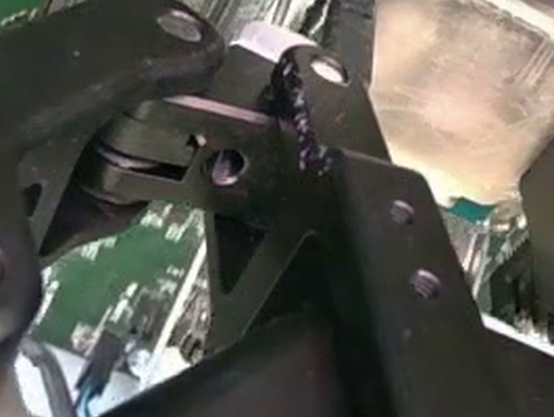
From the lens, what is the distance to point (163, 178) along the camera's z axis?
105 mm

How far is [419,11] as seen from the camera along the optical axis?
0.441 feet

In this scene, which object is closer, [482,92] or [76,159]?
[76,159]

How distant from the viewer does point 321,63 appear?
113 millimetres

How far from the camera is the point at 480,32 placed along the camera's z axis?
0.135 metres

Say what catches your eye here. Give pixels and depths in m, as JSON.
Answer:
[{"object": "cpu", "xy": [477, 82], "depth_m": 0.141}]

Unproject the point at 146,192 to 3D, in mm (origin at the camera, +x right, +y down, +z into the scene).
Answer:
(-15, -2, 104)

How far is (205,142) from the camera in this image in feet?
0.347

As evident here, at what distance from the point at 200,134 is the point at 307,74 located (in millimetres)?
16

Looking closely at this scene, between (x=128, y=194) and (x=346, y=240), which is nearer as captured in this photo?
(x=346, y=240)

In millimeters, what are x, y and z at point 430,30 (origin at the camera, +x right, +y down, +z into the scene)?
(26, -30, 136)

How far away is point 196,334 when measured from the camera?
22.4cm

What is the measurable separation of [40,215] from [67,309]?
5.87 inches

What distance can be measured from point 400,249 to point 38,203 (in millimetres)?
37

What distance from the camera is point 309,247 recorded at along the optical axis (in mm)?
91

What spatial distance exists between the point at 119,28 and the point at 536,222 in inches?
3.18

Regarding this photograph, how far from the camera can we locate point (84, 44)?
9.5 cm

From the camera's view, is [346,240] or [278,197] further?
[278,197]
